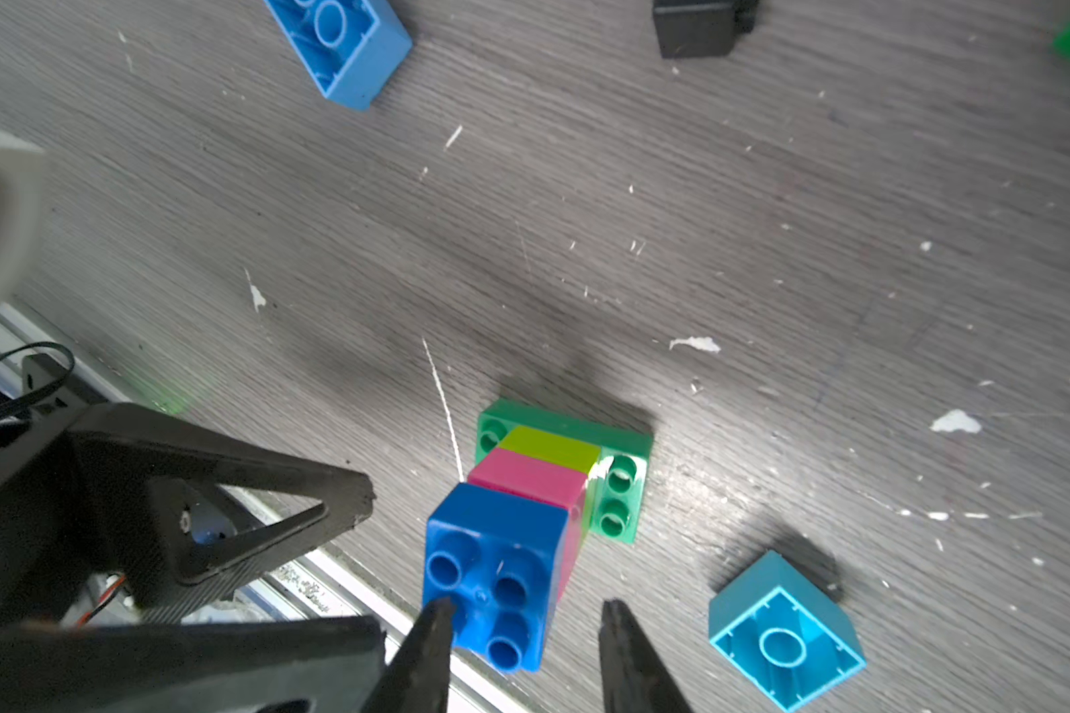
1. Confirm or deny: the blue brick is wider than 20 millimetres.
Yes.
